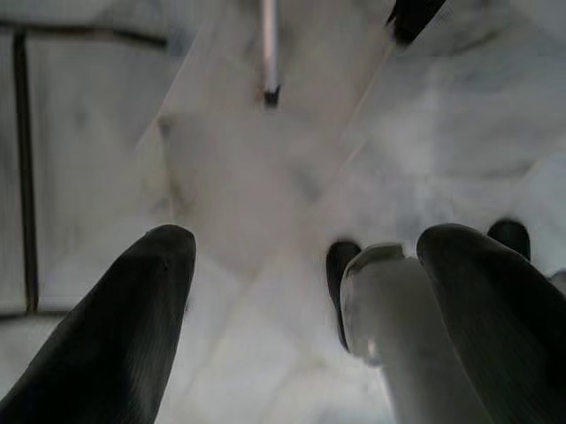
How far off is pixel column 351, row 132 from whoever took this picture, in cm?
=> 60.1 cm
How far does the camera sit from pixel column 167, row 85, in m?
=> 0.629 m
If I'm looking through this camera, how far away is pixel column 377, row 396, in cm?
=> 63.2 cm
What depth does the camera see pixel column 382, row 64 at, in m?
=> 0.587 m
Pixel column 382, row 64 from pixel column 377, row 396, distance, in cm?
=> 57.2 cm
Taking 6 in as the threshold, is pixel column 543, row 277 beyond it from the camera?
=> No
